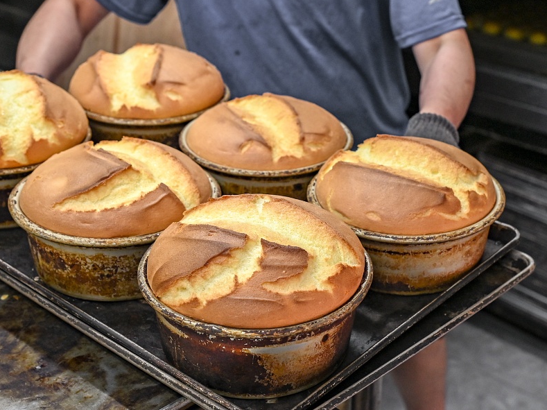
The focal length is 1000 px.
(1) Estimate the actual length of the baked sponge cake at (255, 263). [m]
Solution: Around 0.232 m long.
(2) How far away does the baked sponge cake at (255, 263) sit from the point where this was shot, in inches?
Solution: Approximately 42.2 in.
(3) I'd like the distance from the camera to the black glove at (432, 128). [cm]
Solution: That's 139.6 cm.
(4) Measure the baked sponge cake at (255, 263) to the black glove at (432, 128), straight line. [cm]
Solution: They're about 44.7 cm apart.
